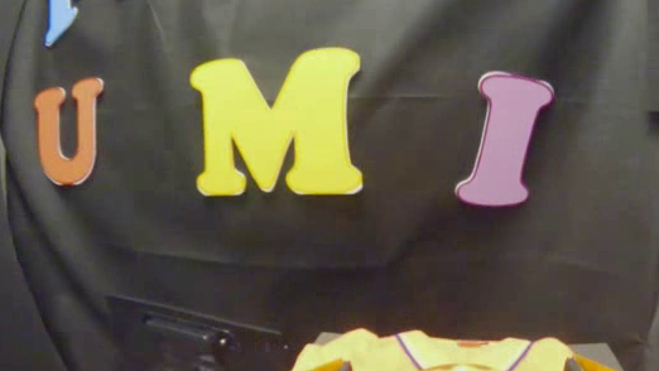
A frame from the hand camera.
- How far from the booth wall seen at (407, 253) is the dark boxy machine seen at (203, 342)?
(A) 10.8 inches
(B) 18.4 inches
(C) 6.3 inches
- (B) 18.4 inches
- How much extra depth does the booth wall seen at (407, 253) have over the dark boxy machine seen at (203, 342)?
(A) 46.6 inches
(B) 22.1 inches
(C) 10.5 inches
(D) 98.0 inches
- (C) 10.5 inches
- Give an estimate of the distance between the surface at (508, 43) and the surface at (193, 276).
(A) 36.4 inches
(B) 18.9 inches
- (A) 36.4 inches
- Let me know the depth of the surface at (193, 276).
(A) 18.0 inches
(B) 172.4 inches
(C) 38.2 inches
(D) 81.2 inches
- (C) 38.2 inches
- depth from camera for the surface at (243, 13)
(A) 64.5 inches
(B) 31.5 inches
- (B) 31.5 inches
- Work out how far the surface at (508, 43) is from the camera's viewpoint.
(A) 25.8 inches
(B) 17.5 inches
(C) 56.3 inches
(D) 38.1 inches
- (A) 25.8 inches
- dist the surface at (617, 133) to the surface at (239, 75)?
(A) 181.5 inches
(B) 99.7 inches
(C) 54.8 inches
(D) 30.1 inches
- (D) 30.1 inches
